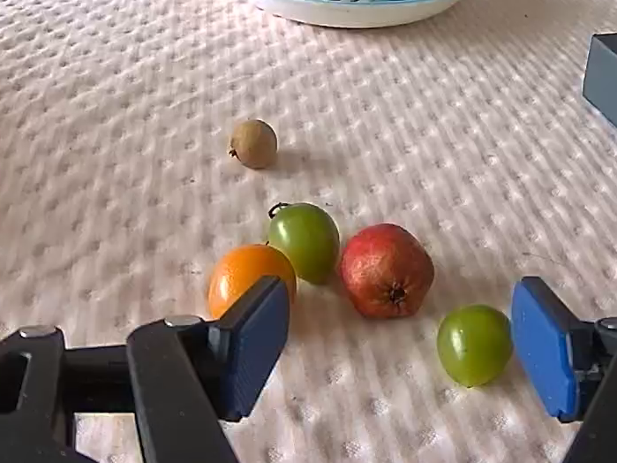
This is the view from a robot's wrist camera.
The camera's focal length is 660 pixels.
1. Pushing the green fruit near column 474, row 334 leftward: does that bring it nearer the image centre? Return JSON.
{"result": "yes"}
2. Splitting the image down the middle, would the right piece hold less or more of the green fruit near column 474, row 334 than the left piece? Return JSON.
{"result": "more"}
